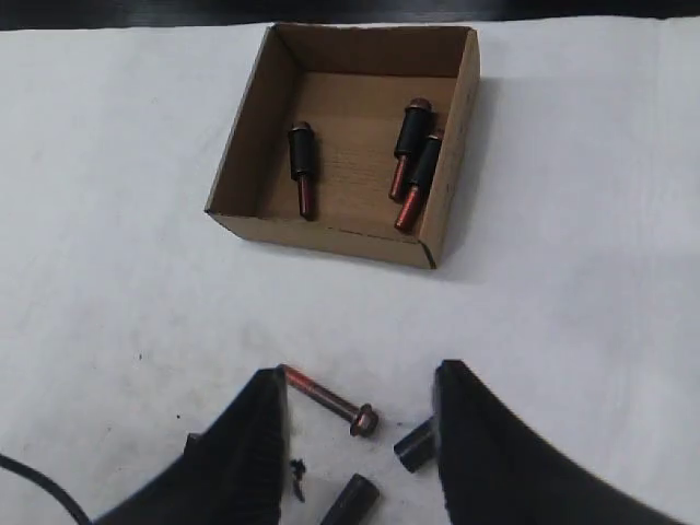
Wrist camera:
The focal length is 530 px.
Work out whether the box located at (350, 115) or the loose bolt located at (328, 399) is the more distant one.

The box

